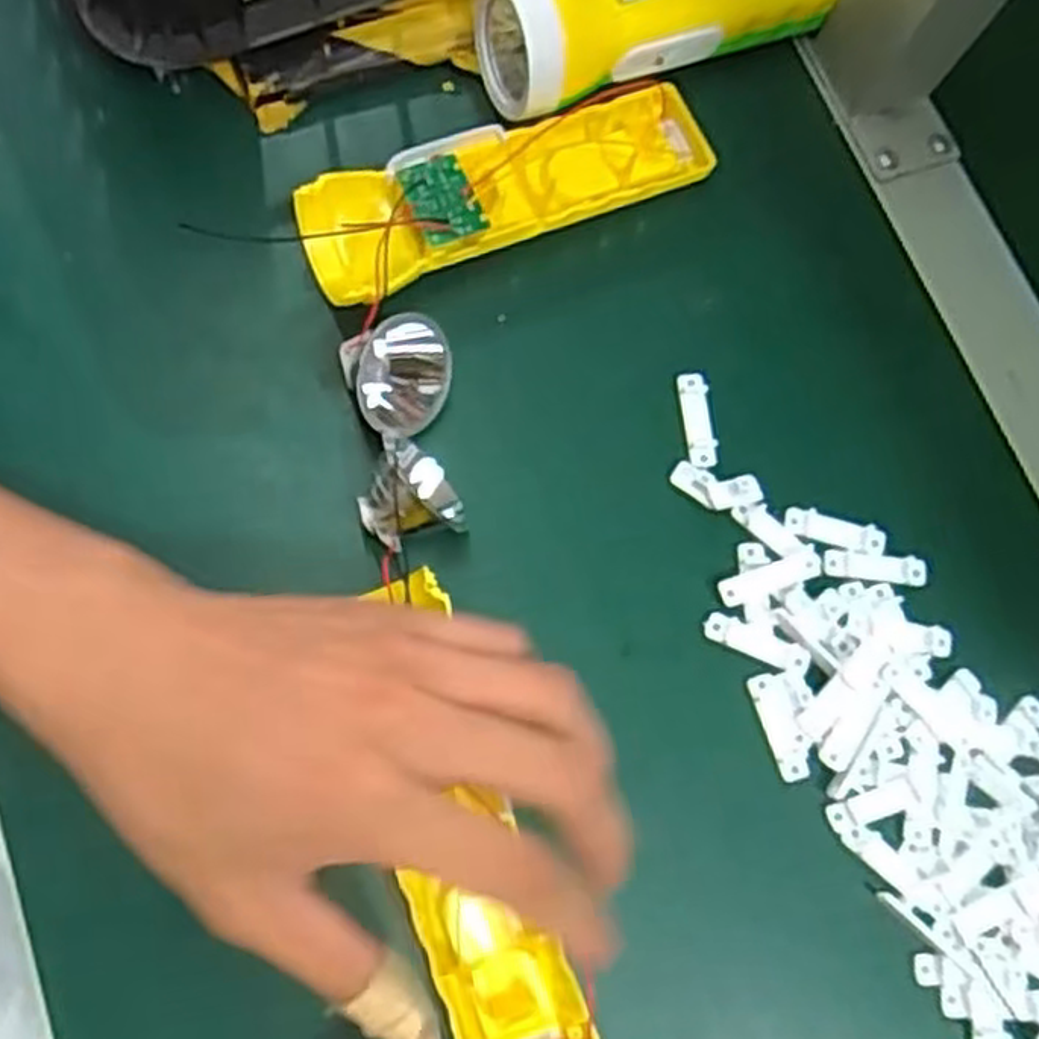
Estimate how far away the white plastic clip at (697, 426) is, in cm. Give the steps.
Endpoints: (690, 372), (705, 469)
Actual span ≈ 3.8 cm
Span in pixels = √((705 - 690)² + (469 - 372)²) = 98 px
Focal length ≈ 1030 px
Distance from the camera = focal length × actual span / span in pixels = 1030 × 3.8 / 98 = 39.9 cm
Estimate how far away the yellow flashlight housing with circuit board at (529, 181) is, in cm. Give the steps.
Endpoints: (303, 253), (691, 112)
Actual span ≈ 16.3 cm
Span in pixels = √((691 - 303)² + (253 - 112)²) = 413 px
Distance from the camera = focal length × actual span / span in pixels = 1030 × 16.3 / 413 = 40.7 cm
